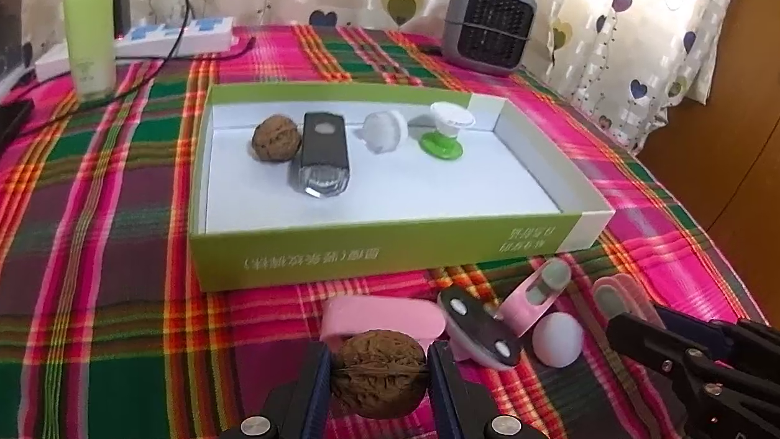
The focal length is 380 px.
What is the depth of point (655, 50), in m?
0.641
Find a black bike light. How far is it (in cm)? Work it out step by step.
Position in the image: (321, 156)
Edge pixels: (297, 155), (348, 153)
Span in the image = sqrt((348 - 297)^2 + (155 - 153)^2) = 51 px
Physical span: about 2.9 cm
Distance = focal length * physical span / span in the image = 380 * 2.9 / 51 = 21.6 cm
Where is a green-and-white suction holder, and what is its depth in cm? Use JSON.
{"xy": [442, 134], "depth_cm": 26.9}
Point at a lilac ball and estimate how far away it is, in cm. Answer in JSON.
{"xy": [560, 339], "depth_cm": 15.8}
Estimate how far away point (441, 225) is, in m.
0.169
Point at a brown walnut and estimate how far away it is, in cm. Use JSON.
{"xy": [380, 383], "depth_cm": 10.4}
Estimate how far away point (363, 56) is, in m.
0.409
